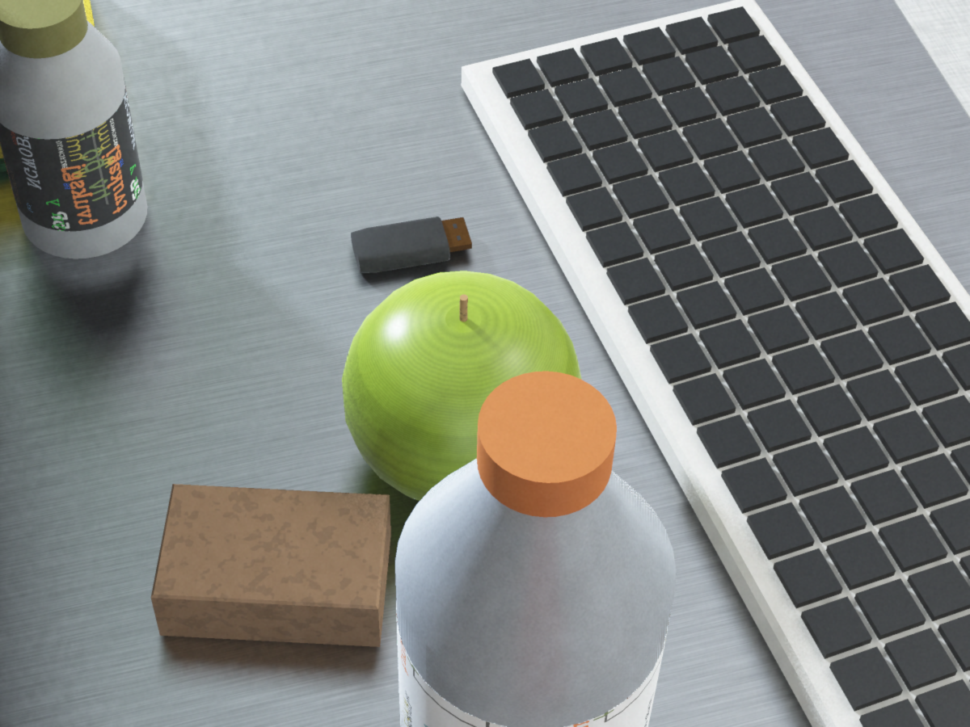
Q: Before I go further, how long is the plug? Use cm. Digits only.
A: 4.4
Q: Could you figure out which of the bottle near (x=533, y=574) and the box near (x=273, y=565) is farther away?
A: box
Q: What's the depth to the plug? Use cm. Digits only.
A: 65.3
